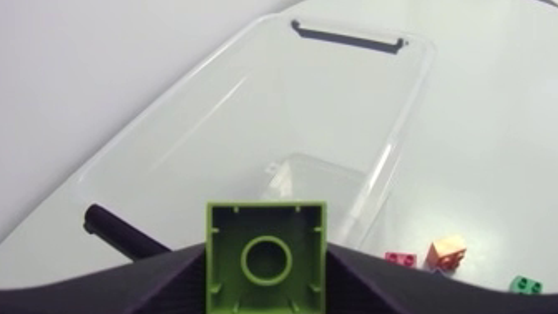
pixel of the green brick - (268,261)
